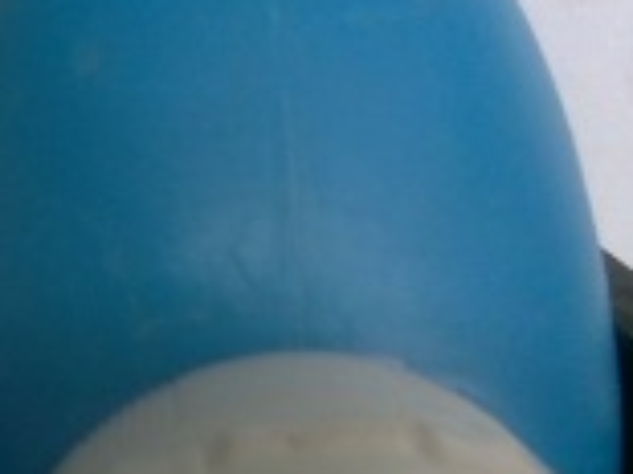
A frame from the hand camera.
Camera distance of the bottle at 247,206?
6.9cm

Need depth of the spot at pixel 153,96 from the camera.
7.0cm

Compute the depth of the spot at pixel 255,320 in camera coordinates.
6.7cm

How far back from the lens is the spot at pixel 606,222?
40.3cm

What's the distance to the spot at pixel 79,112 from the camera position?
7.0cm

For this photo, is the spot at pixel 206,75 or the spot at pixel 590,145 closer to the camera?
the spot at pixel 206,75

